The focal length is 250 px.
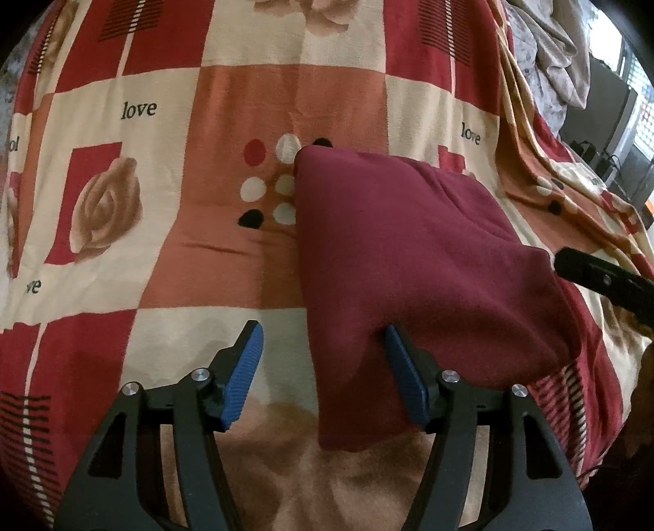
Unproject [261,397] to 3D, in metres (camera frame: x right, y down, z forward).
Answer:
(-0.036, 0.075, 0.128)

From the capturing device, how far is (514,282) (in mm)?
136

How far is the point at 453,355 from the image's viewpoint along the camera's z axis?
0.11 meters

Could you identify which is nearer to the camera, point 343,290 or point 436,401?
point 436,401

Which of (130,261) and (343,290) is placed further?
(130,261)

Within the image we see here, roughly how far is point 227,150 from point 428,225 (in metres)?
0.24

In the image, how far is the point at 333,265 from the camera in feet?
0.47

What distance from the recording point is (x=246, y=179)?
0.900 feet

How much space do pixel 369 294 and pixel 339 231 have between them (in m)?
0.05

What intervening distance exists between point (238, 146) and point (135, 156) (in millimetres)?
135

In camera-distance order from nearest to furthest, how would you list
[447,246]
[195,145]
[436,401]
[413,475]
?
1. [436,401]
2. [413,475]
3. [447,246]
4. [195,145]

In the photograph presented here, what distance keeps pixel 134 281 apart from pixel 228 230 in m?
0.10

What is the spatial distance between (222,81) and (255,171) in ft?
0.43

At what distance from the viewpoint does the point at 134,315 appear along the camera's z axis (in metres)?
0.15

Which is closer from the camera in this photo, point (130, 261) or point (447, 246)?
point (447, 246)

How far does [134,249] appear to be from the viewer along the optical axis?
204 millimetres

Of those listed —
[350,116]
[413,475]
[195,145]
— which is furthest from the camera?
[350,116]

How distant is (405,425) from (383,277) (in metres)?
0.08

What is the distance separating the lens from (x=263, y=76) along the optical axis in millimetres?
237

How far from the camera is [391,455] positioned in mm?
110

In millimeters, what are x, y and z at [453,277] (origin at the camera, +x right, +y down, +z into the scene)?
(75, 6, 131)

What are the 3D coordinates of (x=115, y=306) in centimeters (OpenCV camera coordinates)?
(-17.1, 3.2, 15.2)

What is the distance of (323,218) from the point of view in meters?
0.17
